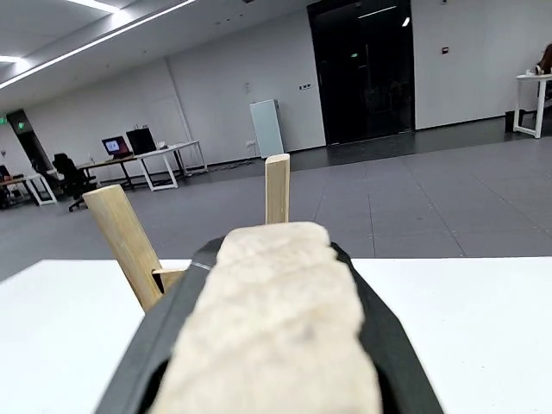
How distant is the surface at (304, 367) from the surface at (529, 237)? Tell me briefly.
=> My estimate is 1836 millimetres.
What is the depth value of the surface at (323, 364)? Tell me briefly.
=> Looks like 52 millimetres.
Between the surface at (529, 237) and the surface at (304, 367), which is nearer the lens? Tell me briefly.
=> It's the surface at (304, 367).
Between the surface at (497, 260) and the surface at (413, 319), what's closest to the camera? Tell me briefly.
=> Looks like the surface at (413, 319).
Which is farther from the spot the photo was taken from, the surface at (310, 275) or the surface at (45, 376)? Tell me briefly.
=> My answer is the surface at (45, 376).
